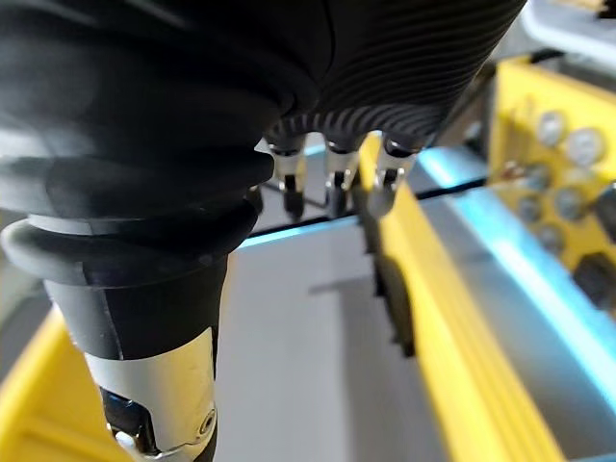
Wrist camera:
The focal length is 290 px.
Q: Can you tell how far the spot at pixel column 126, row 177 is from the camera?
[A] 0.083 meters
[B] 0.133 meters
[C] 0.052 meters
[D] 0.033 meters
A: C
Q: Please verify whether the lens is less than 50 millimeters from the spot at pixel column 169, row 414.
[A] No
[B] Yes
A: A
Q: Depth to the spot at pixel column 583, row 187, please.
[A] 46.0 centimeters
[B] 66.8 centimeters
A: B
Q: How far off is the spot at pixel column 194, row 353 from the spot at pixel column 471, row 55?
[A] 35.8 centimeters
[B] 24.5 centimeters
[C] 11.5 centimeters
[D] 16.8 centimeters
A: C
